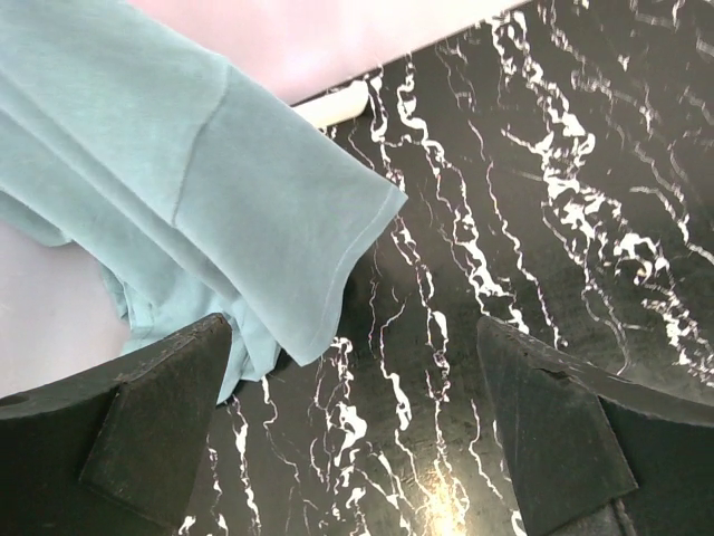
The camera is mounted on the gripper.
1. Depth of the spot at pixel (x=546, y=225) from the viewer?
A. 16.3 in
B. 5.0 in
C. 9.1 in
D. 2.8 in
A.
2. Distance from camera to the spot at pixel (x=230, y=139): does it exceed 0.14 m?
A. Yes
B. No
A.
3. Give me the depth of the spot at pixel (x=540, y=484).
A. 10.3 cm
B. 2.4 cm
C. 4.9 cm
A.
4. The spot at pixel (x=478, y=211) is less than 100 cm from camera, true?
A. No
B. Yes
B.
